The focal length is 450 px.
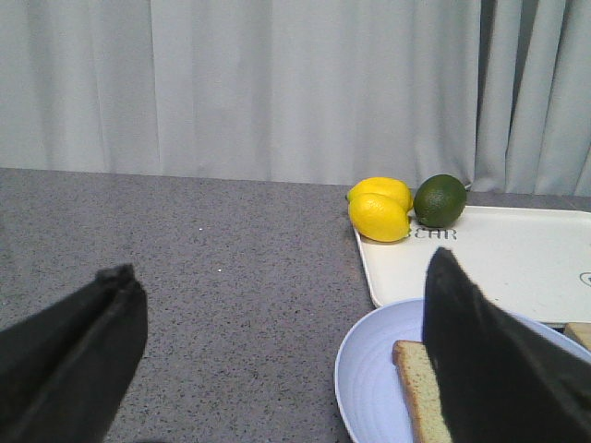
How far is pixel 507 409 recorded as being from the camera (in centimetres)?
7.7

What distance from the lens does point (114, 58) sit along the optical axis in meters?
0.683

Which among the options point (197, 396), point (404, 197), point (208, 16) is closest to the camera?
point (197, 396)

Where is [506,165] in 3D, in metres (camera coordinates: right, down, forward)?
(0.351, -0.059, 0.761)

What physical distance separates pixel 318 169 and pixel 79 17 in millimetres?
425

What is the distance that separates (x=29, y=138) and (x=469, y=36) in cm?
70.5

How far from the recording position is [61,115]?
728 millimetres

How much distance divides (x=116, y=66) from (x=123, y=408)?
51.7 centimetres

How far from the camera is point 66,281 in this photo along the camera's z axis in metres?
0.485

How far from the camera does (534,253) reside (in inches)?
23.05

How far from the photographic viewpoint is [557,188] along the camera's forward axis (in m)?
0.776

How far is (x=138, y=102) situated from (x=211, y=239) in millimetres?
276

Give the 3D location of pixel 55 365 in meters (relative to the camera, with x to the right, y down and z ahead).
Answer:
(-0.037, 0.026, 0.071)

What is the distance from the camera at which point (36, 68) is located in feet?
2.297

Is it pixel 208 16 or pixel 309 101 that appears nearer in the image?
pixel 208 16

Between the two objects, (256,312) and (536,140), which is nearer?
(256,312)

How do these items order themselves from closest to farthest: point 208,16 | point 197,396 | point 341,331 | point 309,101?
point 197,396
point 341,331
point 208,16
point 309,101

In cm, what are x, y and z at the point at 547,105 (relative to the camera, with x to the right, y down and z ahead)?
(39.5, -15.0, 72.0)

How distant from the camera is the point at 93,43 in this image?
675mm

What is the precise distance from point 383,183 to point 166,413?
1.316 ft

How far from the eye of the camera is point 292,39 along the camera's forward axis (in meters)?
0.683

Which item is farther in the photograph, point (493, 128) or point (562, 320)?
point (493, 128)

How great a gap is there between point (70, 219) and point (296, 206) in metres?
0.312
